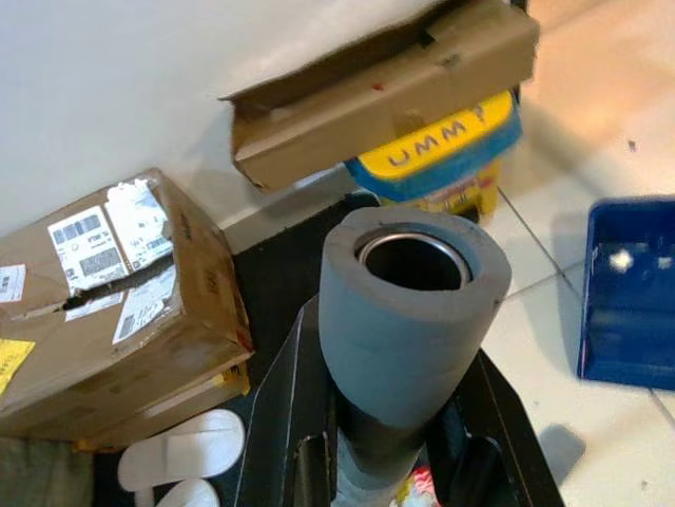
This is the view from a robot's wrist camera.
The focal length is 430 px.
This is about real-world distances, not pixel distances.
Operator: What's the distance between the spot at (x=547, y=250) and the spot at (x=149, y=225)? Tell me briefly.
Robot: About 707 mm.
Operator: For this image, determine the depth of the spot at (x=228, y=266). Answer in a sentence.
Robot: It's 824 mm away.
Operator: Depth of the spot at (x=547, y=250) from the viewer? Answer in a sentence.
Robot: Its depth is about 791 mm.
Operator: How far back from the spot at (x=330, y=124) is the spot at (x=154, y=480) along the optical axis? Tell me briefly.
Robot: Approximately 226 mm.
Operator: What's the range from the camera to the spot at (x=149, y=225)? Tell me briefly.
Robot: Approximately 721 mm.
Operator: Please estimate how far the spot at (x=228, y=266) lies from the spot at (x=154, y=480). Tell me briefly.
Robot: Close to 426 mm.
